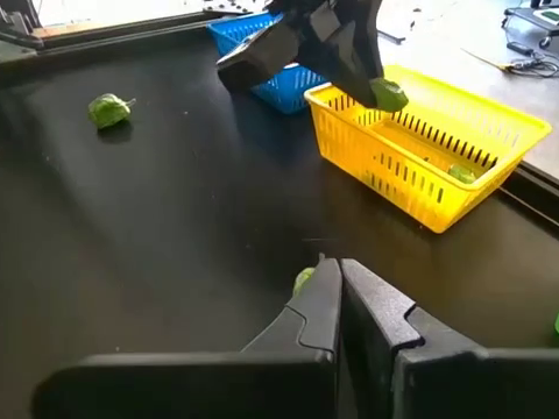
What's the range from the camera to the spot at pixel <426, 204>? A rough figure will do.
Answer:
10 in
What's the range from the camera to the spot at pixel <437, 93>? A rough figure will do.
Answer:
13 in
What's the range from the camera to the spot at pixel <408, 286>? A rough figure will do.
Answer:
9 in
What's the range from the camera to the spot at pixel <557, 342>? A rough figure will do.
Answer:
8 in
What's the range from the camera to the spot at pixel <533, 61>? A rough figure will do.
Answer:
99 in
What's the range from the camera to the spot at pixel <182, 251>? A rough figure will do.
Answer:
10 in
